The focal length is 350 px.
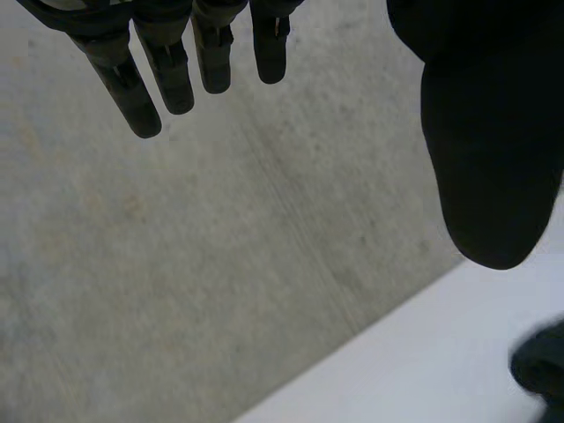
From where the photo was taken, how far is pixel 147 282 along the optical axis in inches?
23.27

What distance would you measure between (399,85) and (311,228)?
38.2 cm

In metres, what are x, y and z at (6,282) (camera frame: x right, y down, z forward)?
(-0.439, 0.108, 0.544)

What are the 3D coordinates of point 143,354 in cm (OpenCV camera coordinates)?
(-23.4, 23.5, 57.6)

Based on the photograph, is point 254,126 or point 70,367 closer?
point 70,367

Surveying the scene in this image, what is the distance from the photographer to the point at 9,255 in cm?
54.9

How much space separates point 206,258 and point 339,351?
0.927 ft

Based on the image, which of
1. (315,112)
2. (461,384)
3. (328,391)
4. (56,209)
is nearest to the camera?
(461,384)

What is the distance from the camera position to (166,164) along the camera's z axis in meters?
0.623

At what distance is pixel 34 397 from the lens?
1.753 feet

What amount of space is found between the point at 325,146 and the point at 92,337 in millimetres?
541

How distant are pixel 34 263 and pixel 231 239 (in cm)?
32.0

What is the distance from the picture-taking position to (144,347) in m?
0.578

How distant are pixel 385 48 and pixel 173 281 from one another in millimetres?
662

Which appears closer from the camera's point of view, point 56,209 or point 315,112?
point 56,209

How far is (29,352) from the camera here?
0.540 meters

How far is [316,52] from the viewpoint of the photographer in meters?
0.722

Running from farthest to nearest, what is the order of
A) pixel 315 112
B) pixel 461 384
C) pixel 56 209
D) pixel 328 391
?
pixel 315 112, pixel 56 209, pixel 328 391, pixel 461 384

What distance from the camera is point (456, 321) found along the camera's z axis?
1.591ft

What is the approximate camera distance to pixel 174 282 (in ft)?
1.973

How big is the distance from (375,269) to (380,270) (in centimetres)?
1.0

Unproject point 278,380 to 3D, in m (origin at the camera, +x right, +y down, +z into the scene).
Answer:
(-0.009, 0.296, 0.615)
